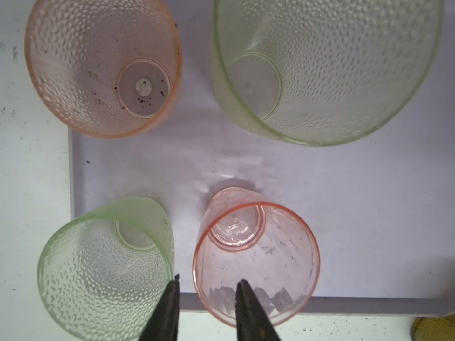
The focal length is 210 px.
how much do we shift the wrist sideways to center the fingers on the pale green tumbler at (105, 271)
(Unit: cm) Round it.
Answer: Roughly 8 centimeters left for the pale green tumbler at (105, 271).
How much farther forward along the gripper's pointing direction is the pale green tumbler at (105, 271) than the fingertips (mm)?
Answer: 53 millimeters along the approach axis.
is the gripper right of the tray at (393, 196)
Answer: No.
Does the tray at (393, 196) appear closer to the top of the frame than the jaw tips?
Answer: Yes.
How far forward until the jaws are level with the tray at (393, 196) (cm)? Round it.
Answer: Around 10 centimeters to go.
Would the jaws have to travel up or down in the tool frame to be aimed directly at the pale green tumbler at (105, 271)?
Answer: In gripper coordinates, pointing straight at the pale green tumbler at (105, 271) requires the gripper to move down.
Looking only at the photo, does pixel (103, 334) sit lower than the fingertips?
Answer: Yes.
